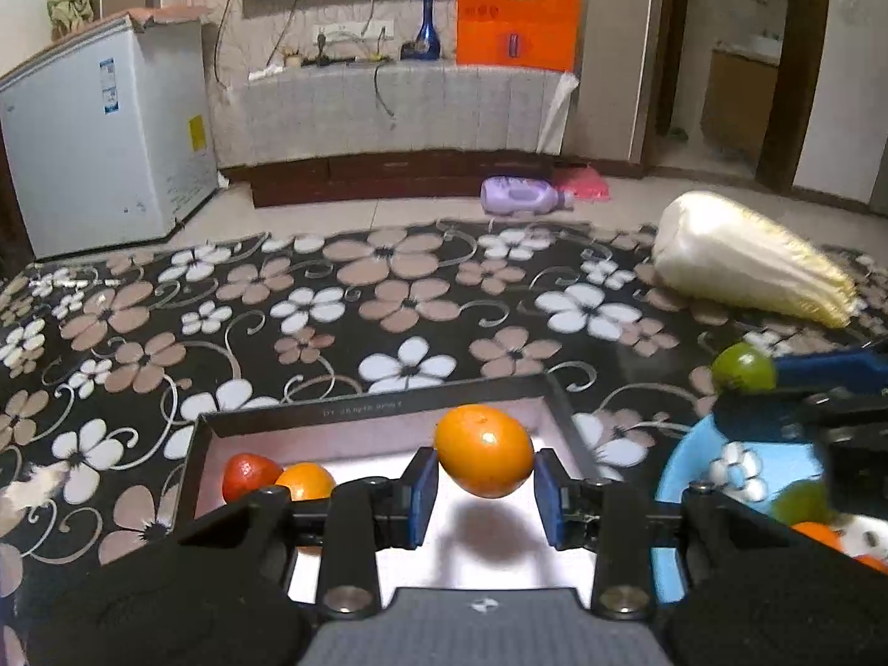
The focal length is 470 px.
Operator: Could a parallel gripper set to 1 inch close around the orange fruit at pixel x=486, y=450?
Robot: Nope.
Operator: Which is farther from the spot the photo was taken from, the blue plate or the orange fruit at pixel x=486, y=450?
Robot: Looks like the blue plate.
